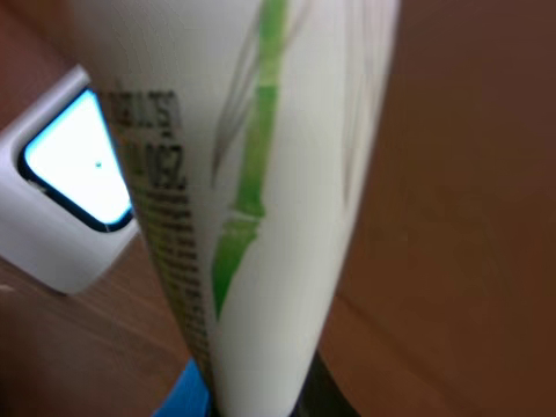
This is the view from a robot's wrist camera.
the surface at (394, 305) camera depth: 42.8 centimetres
distance from camera to the surface at (61, 83): 28.2 centimetres
depth at the surface at (385, 205): 34.0 centimetres
depth of the surface at (61, 261): 20.5 centimetres
the surface at (373, 200) depth estimate: 33.8 centimetres
est. distance the surface at (61, 83) to the surface at (394, 305): 39.1 centimetres
